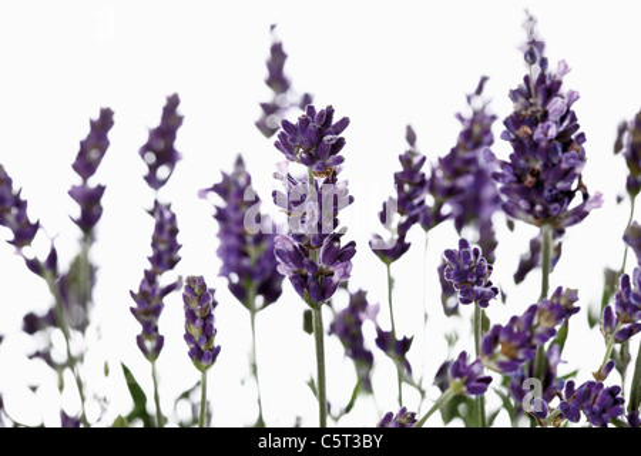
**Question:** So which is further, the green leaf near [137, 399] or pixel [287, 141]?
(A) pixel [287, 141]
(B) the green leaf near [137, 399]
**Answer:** (B)

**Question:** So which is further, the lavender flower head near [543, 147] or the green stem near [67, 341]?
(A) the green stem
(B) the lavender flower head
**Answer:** (A)

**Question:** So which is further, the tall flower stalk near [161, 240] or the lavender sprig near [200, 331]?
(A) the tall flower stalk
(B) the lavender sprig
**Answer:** (A)

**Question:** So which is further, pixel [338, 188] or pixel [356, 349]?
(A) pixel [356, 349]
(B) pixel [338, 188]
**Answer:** (A)

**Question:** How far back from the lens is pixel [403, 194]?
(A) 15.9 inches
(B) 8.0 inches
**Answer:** (A)

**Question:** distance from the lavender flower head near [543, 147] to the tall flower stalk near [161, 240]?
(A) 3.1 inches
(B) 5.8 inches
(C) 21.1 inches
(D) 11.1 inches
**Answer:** (B)

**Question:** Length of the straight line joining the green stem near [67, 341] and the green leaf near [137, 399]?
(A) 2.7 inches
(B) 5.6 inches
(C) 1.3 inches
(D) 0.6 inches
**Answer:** (C)

